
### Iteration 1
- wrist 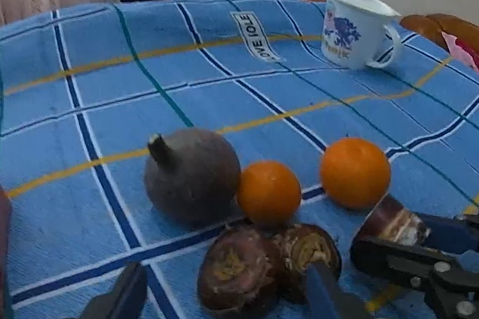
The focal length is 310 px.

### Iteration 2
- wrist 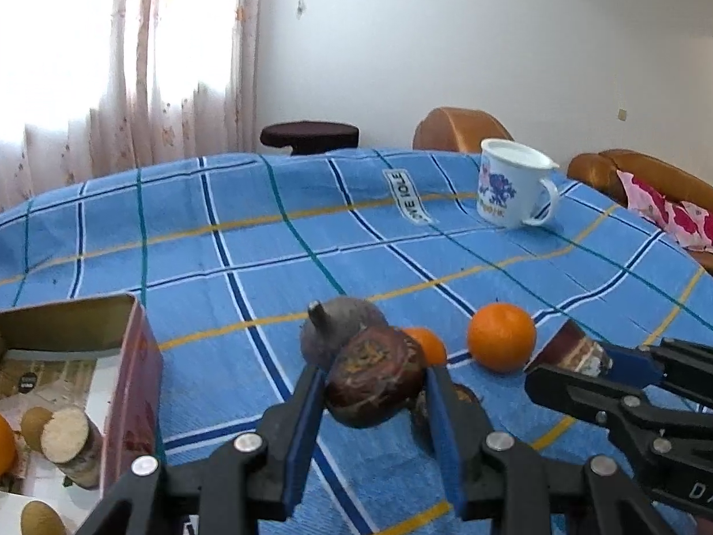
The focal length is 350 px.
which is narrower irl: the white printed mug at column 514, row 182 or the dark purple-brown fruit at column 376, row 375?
The dark purple-brown fruit.
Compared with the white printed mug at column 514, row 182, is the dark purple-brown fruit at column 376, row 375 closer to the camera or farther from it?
Closer.
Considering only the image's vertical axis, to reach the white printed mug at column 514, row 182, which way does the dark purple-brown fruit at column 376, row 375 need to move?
Up.
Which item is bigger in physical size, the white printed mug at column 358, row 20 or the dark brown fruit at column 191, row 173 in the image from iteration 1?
The white printed mug.
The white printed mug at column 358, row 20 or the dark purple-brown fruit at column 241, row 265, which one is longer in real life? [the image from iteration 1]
The white printed mug.
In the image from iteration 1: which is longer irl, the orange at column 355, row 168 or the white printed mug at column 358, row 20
The white printed mug.
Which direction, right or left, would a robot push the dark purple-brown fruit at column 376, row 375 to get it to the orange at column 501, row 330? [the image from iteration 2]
Right.
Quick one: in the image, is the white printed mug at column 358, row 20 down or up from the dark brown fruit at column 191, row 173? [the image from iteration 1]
Up.
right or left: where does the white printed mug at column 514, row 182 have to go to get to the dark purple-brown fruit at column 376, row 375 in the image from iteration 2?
Left.
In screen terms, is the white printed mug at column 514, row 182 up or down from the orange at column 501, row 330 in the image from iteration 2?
Up.
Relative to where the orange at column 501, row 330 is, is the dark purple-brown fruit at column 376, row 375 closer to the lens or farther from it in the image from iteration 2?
Closer.
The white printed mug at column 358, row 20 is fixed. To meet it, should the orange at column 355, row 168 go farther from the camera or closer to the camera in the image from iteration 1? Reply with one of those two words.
Farther.
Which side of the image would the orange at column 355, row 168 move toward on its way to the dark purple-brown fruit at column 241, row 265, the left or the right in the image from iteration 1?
Left.
